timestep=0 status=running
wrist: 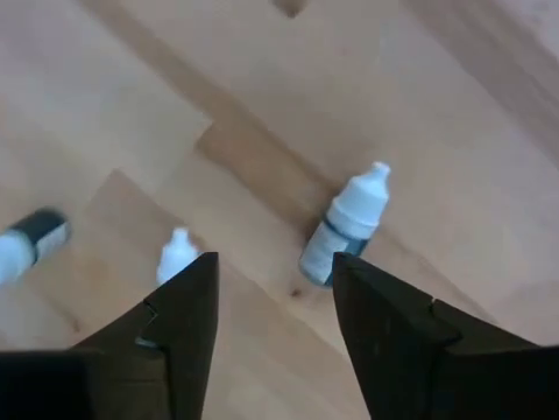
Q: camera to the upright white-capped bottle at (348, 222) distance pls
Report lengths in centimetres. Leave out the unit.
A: 13.6
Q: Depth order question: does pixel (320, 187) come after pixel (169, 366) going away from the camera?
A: Yes.
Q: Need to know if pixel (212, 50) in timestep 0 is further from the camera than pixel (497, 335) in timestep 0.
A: Yes.
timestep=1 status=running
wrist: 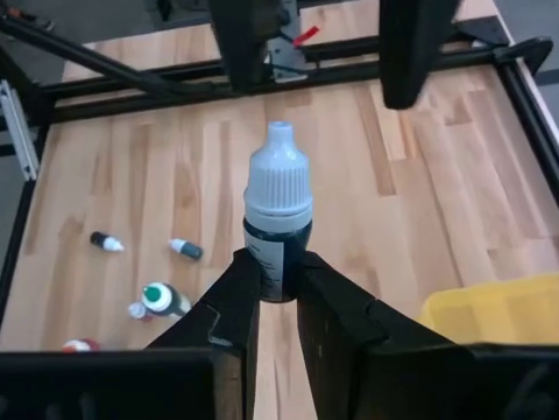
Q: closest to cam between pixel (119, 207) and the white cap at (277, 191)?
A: white cap at (277, 191)
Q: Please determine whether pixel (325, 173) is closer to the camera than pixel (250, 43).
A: No.
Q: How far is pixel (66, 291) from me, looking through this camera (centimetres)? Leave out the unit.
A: 49.0
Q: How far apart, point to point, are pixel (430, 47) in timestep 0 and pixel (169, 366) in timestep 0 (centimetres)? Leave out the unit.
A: 12.0
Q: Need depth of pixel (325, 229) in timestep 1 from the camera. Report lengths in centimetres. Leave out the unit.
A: 50.3
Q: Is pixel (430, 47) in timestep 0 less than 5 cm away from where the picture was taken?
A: No.
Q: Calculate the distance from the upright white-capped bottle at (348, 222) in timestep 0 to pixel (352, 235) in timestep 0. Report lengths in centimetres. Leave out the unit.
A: 0.5
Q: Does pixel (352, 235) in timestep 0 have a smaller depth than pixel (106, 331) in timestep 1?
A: Yes.
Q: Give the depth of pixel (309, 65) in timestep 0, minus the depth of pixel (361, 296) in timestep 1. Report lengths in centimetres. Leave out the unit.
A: 4.9
